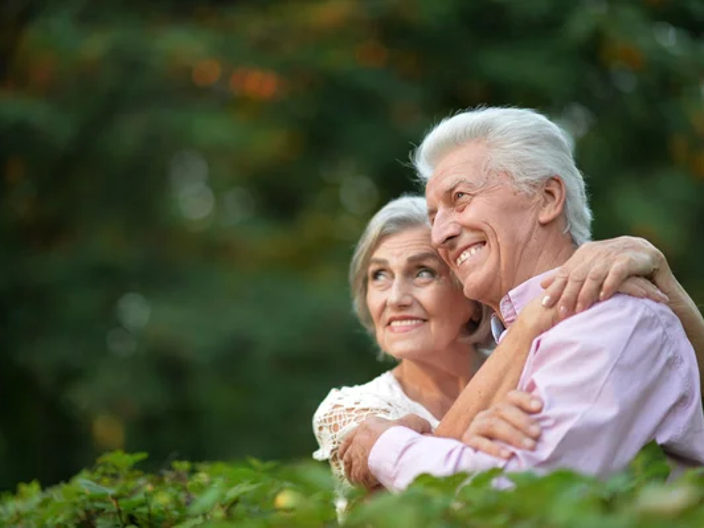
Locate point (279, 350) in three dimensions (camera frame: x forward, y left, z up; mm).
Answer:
(11299, 761, -907)

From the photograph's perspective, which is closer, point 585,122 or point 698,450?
point 698,450

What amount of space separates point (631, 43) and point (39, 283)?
6.17 m

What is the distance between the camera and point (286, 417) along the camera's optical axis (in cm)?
1249

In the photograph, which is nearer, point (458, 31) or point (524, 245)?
point (524, 245)

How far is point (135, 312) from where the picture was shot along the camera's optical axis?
11920 millimetres

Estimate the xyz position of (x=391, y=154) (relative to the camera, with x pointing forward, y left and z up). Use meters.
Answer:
(11.72, -0.43, 1.20)

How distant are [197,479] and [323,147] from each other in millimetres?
9164

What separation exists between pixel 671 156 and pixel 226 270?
5281mm

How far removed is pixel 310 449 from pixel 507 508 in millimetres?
11507

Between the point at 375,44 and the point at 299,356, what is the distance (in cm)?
353

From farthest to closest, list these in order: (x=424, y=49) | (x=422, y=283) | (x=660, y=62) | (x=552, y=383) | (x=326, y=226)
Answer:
(x=326, y=226) > (x=424, y=49) > (x=660, y=62) > (x=422, y=283) > (x=552, y=383)

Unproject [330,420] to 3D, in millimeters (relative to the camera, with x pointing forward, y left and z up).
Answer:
(3459, 71, -504)

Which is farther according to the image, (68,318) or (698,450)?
(68,318)

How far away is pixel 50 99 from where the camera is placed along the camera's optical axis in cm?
1071

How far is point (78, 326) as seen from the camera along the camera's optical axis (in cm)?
1099

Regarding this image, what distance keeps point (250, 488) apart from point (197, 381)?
10.1 m

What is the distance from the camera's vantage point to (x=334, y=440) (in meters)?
3.42

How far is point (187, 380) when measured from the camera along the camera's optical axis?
1232 cm

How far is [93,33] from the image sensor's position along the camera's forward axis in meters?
10.6

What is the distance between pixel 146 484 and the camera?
3.45m

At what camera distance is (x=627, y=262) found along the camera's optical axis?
2.78m

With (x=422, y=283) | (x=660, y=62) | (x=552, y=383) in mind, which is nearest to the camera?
(x=552, y=383)
